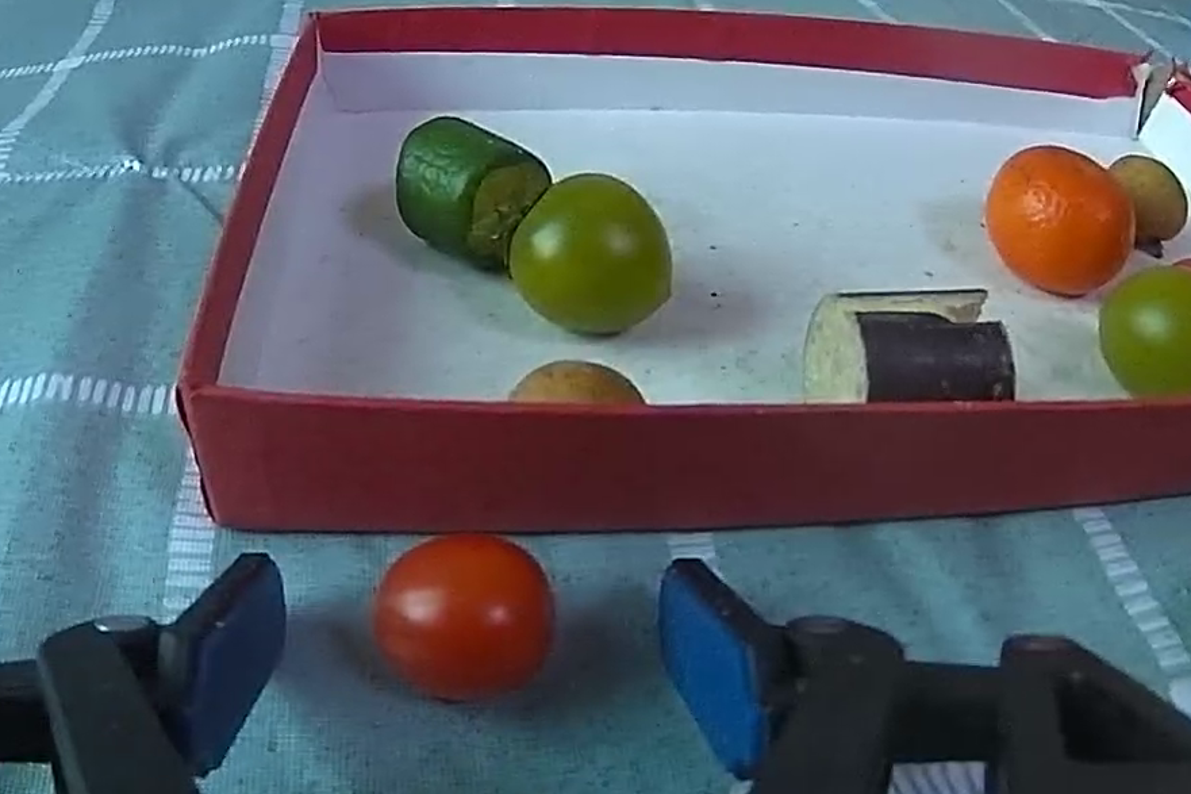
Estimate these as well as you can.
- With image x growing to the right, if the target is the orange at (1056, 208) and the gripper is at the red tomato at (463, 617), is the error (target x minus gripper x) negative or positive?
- positive
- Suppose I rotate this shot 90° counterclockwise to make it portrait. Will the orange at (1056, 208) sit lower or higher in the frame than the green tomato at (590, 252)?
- higher
